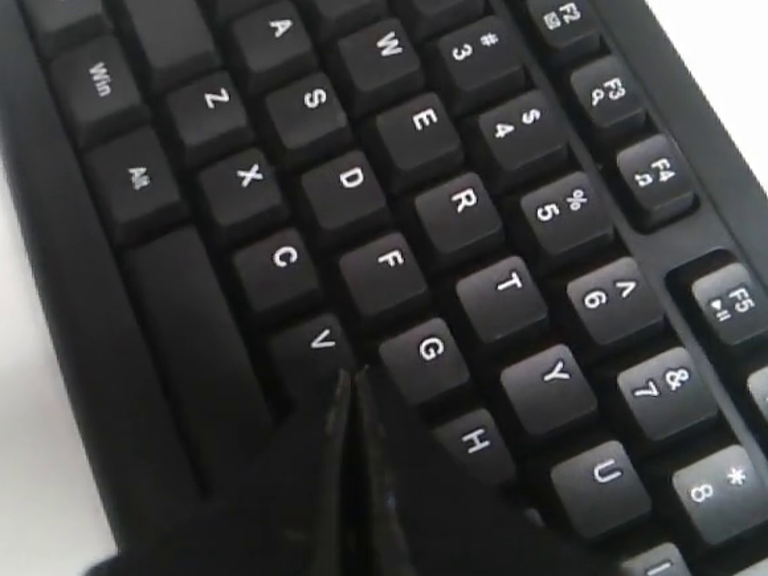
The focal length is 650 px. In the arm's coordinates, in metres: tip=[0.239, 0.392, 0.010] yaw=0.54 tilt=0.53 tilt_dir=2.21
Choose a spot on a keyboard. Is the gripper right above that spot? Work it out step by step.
Keyboard: pixel (472, 187)
Spot straight below the gripper: (352, 448)
Error right in the image ≈ 0.025 m
Error up in the image ≈ 0.053 m
Image right, in the arm's axes = (cos(yaw), sin(yaw)) = (cos(0.54), sin(0.54)) = (0.858, 0.514)
Image up, in the arm's axes = (-sin(yaw), cos(yaw)) = (-0.514, 0.858)
Move = error right × image right + error up × image up = 0.025 × (0.858, 0.514) + 0.053 × (-0.514, 0.858) = (-0.006, 0.058) m
New position = tip + move = (0.239, 0.392) + (-0.006, 0.058) = (0.233, 0.450) m
Distance to move = √((-0.006)² + 0.058²) = 0.058 m
Lined up (within 0.02 m)? 0.058 ≥ 0.02, so no
